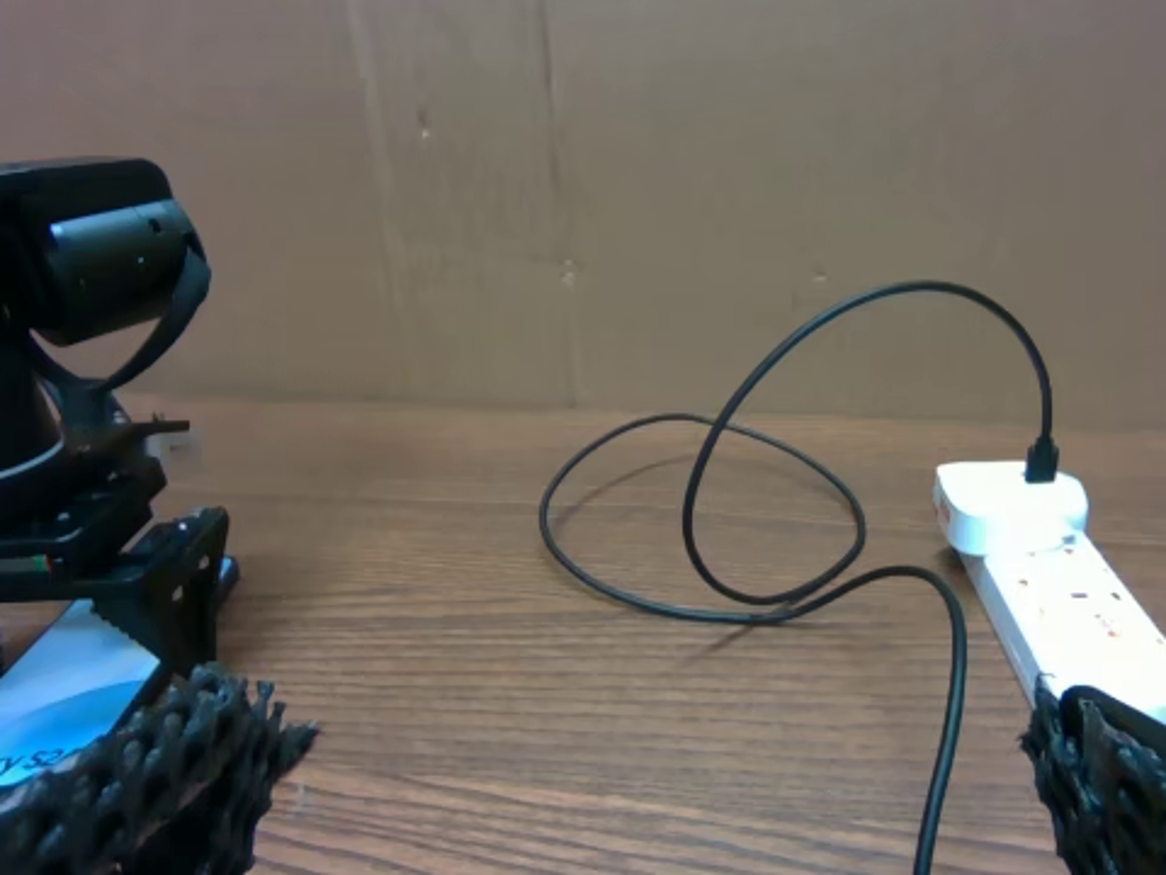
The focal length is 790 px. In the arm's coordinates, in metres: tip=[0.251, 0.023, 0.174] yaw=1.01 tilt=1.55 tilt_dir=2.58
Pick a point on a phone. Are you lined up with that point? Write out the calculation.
Phone: at (8, 715)
Spot straight below the gripper: below the picture
Offset right in the picture ≈ -0.294 m
Offset up in the picture ≈ 0.183 m
Picture right, in the arm's axes = (cos(yaw), sin(yaw)) = (cos(1.01), sin(1.01)) = (0.532, 0.847)
Picture up, in the arm's axes = (-sin(yaw), cos(yaw)) = (-0.847, 0.532)
Move = offset right × picture right + offset up × picture up = -0.294 × (0.532, 0.847) + 0.183 × (-0.847, 0.532) = (-0.311, -0.152) m
Target = tip + move = (0.251, 0.023) + (-0.311, -0.152) = (-0.060, -0.129) m
Length of the move = √((-0.311)² + (-0.152)²) = 0.346 m
Lined up (within 0.02 m)? 0.346 ≥ 0.02, so no
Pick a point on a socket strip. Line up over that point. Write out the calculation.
Socket strip: at (1065, 596)
Spot straight below the gripper: below the picture
Offset right in the picture ≈ 0.181 m
Offset up in the picture ≈ 0.228 m
Picture right, in the arm's axes = (cos(yaw), sin(yaw)) = (cos(1.01), sin(1.01)) = (0.532, 0.847)
Picture up, in the arm's axes = (-sin(yaw), cos(yaw)) = (-0.847, 0.532)
Move = offset right × picture right + offset up × picture up = 0.181 × (0.532, 0.847) + 0.228 × (-0.847, 0.532) = (-0.097, 0.275) m
Target = tip + move = (0.251, 0.023) + (-0.097, 0.275) = (0.154, 0.298) m
Length of the move = √((-0.097)² + 0.275²) = 0.292 m
Lined up before moving (within 0.02 m)? 0.292 ≥ 0.02, so no
